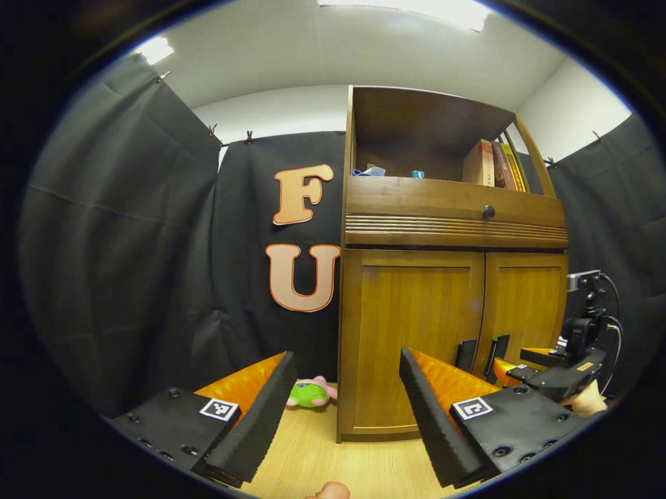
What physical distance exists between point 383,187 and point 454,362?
42.6 cm

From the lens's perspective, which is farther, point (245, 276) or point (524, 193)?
point (245, 276)

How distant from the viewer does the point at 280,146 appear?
108.5 centimetres

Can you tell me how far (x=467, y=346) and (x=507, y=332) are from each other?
126 millimetres

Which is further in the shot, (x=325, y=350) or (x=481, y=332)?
(x=325, y=350)

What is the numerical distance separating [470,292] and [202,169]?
1162mm

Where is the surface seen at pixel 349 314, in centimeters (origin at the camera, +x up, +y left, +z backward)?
(-13.3, -2.8, -37.8)

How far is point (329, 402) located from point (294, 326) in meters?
0.392

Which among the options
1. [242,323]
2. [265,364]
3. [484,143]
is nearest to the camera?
[265,364]

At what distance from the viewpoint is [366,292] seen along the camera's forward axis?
383mm

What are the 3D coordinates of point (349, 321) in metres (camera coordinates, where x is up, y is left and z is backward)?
(-0.146, -0.029, -0.377)

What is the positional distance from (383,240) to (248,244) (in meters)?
0.744

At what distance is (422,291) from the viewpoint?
1.225ft

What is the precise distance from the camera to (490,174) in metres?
0.531

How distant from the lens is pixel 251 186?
40.25 inches

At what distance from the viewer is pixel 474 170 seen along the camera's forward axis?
0.609m

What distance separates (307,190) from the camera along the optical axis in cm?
96.9

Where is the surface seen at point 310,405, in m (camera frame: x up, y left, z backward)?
(-0.623, 0.090, -0.597)

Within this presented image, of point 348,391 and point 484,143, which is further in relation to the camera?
point 484,143

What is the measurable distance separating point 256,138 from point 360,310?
4.227 feet

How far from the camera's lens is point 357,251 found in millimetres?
393

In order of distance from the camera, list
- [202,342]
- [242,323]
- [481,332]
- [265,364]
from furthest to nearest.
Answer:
[242,323] > [202,342] > [481,332] > [265,364]

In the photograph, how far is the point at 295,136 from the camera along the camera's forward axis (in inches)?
43.32
